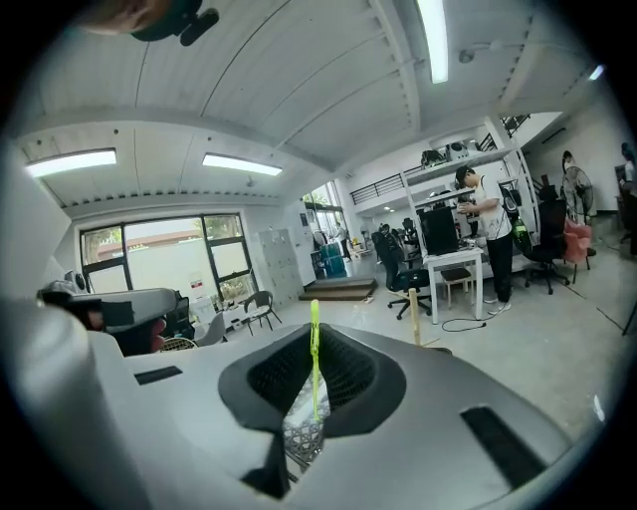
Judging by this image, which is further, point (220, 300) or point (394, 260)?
point (220, 300)

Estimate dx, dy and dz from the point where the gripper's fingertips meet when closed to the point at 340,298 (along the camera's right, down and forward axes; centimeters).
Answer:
(42.8, 88.1, 285.8)

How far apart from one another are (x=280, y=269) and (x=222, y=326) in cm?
212.5

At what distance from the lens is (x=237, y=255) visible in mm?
3414

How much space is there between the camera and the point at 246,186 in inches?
119.43

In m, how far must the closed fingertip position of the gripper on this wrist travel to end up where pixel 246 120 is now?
2.27

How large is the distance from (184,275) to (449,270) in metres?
4.62

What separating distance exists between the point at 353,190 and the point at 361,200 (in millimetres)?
591

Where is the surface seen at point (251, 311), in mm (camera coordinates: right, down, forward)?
(-1212, 1042, 2429)

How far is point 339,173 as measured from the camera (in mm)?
3250

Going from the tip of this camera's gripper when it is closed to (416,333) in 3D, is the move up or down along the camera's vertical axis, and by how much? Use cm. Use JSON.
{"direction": "down", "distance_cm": 20.8}

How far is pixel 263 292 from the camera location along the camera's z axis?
8.480ft

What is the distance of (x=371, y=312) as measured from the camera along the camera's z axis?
2.18 metres

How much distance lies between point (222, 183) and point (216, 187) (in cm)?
18.3

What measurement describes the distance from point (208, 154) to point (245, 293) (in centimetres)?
302.4

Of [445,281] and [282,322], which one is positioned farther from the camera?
[282,322]

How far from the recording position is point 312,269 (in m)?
4.29

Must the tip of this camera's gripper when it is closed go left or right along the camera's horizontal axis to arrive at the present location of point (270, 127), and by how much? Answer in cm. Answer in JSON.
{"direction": "left", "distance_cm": 66.0}

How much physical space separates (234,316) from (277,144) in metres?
3.22

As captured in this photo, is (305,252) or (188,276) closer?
(188,276)

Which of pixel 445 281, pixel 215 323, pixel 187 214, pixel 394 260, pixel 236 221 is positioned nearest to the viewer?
pixel 215 323

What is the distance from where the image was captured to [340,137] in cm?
224.0

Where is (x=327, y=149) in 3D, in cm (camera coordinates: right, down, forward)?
(14.8, -192.6, 252.2)

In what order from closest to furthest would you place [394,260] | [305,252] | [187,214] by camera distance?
[394,260]
[187,214]
[305,252]

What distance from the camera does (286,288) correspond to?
11.497ft

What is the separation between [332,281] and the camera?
3.75 meters

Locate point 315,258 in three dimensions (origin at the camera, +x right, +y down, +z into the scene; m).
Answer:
(-0.166, 0.205, 4.921)
